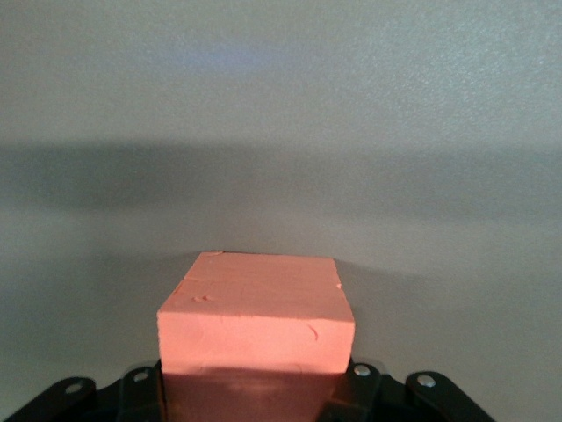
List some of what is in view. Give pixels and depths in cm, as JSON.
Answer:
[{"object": "orange block", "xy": [257, 321], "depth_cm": 10.8}]

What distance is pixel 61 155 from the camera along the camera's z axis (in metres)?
0.152

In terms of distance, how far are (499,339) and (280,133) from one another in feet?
0.482

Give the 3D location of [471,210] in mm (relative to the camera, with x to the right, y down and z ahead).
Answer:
(84, -1, 150)

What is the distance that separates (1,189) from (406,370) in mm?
217

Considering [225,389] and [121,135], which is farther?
[121,135]

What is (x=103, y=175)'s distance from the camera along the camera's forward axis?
0.154m

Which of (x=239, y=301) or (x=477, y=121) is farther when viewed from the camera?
(x=477, y=121)

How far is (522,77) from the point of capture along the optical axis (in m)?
0.135

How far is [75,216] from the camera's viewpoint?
0.526ft

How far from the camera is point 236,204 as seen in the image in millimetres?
155

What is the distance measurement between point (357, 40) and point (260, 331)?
0.115 m

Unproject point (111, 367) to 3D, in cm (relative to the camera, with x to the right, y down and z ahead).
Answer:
(-9.3, 8.5, 18.3)

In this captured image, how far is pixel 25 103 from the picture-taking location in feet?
0.481

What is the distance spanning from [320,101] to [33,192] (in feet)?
0.454

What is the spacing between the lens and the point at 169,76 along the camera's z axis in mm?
141

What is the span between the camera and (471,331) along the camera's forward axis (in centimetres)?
16.6
